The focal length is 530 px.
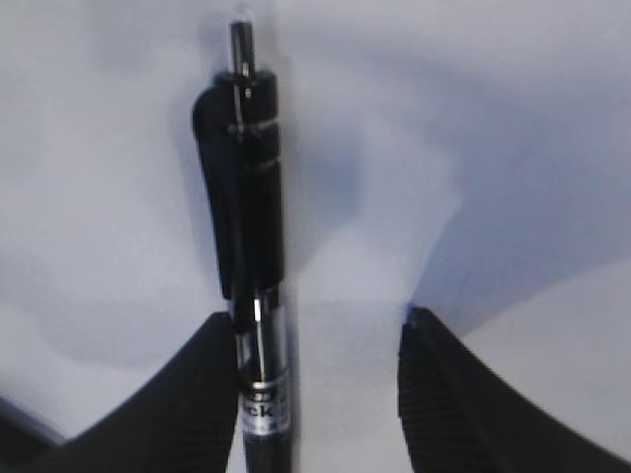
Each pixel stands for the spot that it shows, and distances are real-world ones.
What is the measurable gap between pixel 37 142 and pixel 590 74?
4.25 inches

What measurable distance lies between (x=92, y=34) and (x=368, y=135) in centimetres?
5.6

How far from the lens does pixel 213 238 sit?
4.62 inches

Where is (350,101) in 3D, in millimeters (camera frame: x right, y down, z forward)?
(7, -25, 100)

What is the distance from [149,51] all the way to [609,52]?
0.270 feet

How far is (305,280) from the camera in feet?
0.394

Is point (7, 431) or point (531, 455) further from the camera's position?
point (7, 431)

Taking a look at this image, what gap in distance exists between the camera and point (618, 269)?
0.359ft

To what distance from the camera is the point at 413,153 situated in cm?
10.3

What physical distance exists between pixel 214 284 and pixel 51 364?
5.3 cm

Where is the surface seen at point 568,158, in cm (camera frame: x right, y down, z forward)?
(4.7, -1.5, 10.0)

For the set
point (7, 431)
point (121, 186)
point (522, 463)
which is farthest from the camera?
point (7, 431)

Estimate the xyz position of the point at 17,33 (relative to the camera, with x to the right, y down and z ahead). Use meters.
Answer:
(-0.057, -0.039, 0.102)

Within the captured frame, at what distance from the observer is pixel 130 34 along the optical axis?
99 millimetres

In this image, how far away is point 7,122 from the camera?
0.363ft

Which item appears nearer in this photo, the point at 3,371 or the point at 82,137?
the point at 82,137

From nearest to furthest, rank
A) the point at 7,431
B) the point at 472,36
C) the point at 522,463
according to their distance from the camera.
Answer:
the point at 522,463 → the point at 472,36 → the point at 7,431

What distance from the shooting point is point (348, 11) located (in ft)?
0.304

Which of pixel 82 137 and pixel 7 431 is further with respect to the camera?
pixel 7 431

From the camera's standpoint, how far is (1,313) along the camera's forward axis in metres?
0.135

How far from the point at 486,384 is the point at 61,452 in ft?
0.203

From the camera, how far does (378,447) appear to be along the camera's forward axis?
0.141 meters
